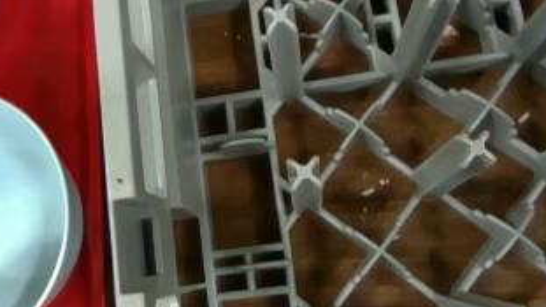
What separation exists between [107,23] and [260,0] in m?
0.10

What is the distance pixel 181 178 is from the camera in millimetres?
234

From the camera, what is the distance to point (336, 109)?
243 mm

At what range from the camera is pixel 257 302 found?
0.26 m

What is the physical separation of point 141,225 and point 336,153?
3.82 inches

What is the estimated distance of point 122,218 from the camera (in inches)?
6.92

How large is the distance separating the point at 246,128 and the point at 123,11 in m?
0.09

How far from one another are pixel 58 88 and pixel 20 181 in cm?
5.2

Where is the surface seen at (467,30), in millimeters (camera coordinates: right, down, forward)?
(87, -56, 267)

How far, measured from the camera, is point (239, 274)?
0.26 m

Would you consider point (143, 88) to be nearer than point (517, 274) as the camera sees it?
Yes

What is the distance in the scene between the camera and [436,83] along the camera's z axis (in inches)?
10.40

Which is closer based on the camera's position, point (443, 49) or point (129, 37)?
point (129, 37)

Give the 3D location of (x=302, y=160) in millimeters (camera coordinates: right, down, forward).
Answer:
(13, 3, 267)

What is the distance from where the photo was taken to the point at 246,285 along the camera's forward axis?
255mm

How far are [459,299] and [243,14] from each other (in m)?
0.16

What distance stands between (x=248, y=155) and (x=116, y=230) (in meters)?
0.10

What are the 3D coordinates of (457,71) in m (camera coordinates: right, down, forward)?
(0.081, -0.037, 0.262)

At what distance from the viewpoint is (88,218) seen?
0.871ft

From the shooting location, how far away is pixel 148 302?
0.17m
